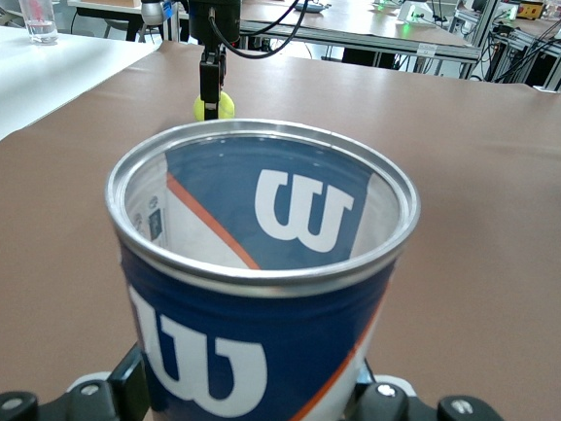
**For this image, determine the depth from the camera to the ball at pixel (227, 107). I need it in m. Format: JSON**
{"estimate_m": 0.608}

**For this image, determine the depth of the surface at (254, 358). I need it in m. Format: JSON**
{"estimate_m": 0.086}

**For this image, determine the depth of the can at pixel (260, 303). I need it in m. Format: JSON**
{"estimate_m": 0.079}

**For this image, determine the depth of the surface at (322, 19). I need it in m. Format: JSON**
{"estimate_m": 1.821}

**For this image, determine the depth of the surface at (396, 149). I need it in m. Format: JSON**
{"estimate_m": 0.640}

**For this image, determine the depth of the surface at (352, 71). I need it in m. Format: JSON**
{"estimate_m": 1.083}

